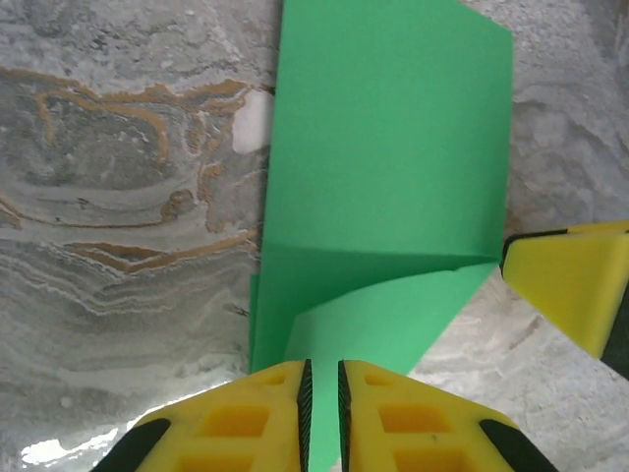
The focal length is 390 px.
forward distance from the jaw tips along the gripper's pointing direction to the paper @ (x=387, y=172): 2.3 inches
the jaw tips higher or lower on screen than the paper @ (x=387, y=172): lower
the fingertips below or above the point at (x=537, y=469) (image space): above
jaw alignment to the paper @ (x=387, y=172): 0.8 inches to the right and 1.4 inches up
